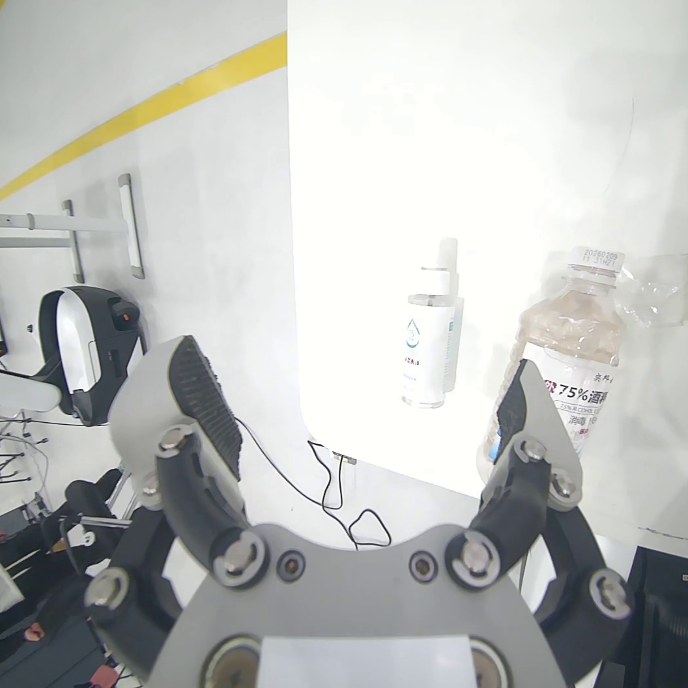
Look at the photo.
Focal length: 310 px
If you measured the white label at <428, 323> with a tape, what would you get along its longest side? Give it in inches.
Approximately 3.2 in.
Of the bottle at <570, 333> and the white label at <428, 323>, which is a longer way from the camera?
The white label is the farther one.
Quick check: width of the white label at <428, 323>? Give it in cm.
It's about 3.6 cm across.
